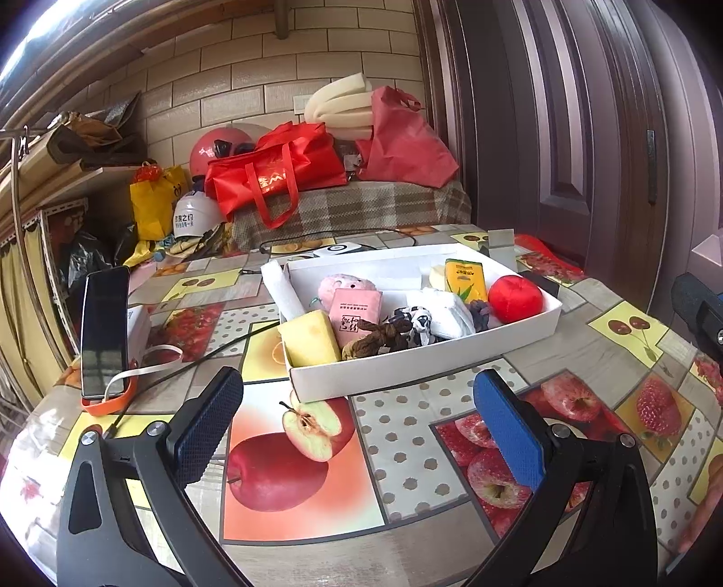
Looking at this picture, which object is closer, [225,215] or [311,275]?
[311,275]

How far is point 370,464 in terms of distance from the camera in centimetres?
16.1

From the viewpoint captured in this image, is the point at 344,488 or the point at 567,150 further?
the point at 567,150

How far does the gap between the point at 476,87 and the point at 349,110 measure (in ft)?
1.356

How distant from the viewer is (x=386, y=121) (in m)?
0.672

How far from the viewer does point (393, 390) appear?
224 mm

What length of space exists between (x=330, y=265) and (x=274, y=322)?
128mm

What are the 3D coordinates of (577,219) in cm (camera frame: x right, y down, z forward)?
(60.5, -21.0, 56.9)

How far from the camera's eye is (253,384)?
0.783ft

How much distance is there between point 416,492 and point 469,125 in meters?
0.941

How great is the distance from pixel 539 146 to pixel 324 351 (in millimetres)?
878

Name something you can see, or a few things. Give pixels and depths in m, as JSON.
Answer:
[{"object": "table", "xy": [564, 356], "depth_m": 0.229}]

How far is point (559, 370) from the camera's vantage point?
0.213 metres

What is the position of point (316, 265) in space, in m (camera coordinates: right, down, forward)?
(-0.063, -0.046, 0.413)

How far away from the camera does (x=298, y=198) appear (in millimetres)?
675

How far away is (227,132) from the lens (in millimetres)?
721

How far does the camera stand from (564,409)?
0.172m
